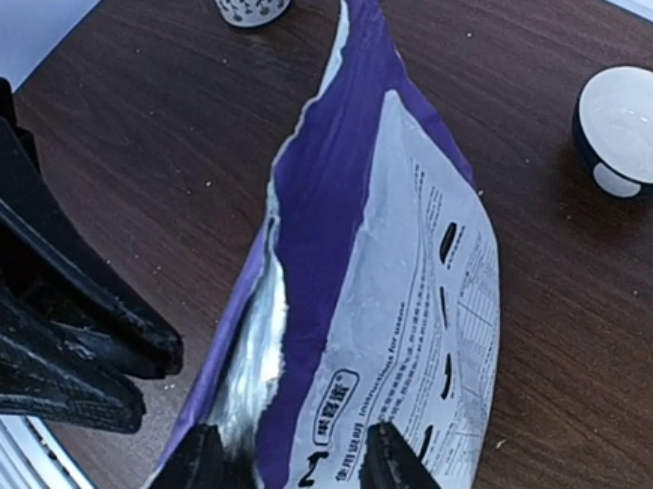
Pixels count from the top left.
What distance separates the small bowl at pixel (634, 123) from the camera? No need to be exact.
Answer: 37 centimeters, roughly.
Is the small bowl on the left or right of the gripper as seen in the photo?
Answer: Right, that's it.
